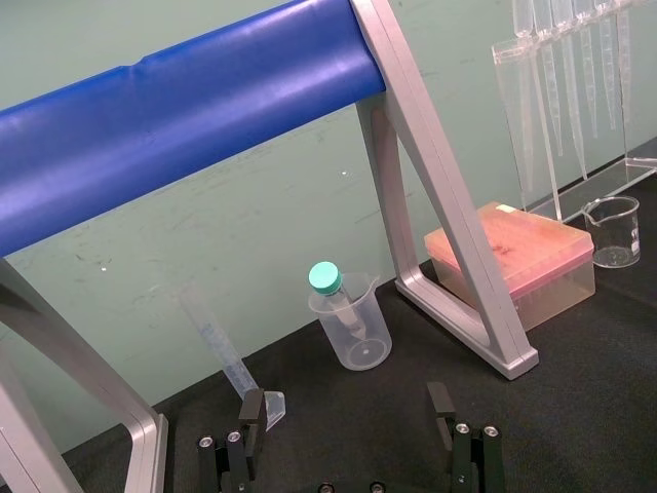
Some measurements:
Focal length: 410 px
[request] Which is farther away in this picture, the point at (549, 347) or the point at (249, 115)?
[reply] the point at (549, 347)
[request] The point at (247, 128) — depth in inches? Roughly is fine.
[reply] 9 inches
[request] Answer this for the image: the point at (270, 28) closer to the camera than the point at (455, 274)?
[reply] yes
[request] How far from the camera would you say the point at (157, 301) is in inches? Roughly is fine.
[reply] 26 inches
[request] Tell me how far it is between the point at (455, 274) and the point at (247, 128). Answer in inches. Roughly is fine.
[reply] 8 inches
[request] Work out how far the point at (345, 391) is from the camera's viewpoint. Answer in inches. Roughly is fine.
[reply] 13 inches
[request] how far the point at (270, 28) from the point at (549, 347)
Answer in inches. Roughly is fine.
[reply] 11 inches
